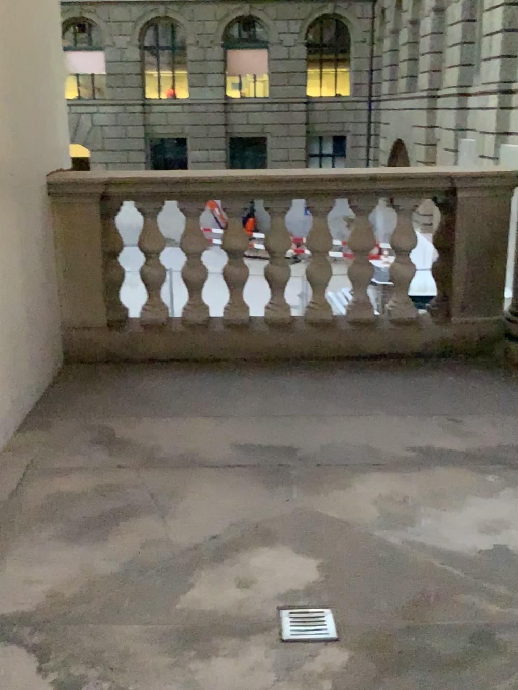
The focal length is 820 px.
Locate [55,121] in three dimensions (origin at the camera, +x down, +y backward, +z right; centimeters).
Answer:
(-114, -414, -104)

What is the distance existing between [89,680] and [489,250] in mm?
3106

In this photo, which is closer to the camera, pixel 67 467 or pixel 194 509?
pixel 194 509

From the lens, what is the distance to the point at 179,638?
2116mm

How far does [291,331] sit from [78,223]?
1.26 m

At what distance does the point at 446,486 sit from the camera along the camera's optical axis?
116 inches

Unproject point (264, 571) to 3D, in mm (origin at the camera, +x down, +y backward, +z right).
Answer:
(659, -2420, 16)

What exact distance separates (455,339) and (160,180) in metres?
1.77

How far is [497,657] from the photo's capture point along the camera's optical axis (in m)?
2.04

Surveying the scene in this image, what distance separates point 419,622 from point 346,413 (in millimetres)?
1507

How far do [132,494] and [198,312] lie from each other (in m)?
1.72

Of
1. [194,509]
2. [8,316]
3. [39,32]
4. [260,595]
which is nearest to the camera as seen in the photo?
[260,595]

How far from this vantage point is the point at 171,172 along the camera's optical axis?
418cm

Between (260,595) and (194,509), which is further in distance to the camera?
(194,509)

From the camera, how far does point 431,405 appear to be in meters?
3.72

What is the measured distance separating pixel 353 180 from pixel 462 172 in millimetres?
554

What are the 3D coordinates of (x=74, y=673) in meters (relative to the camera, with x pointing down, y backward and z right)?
(0.78, -1.98, -0.44)

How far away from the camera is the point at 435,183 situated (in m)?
4.24

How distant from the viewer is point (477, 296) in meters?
4.37

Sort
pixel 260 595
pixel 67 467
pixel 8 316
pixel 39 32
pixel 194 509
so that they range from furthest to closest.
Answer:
pixel 39 32, pixel 8 316, pixel 67 467, pixel 194 509, pixel 260 595

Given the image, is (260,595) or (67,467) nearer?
(260,595)

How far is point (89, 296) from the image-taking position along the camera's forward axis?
4384mm

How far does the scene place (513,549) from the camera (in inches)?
100
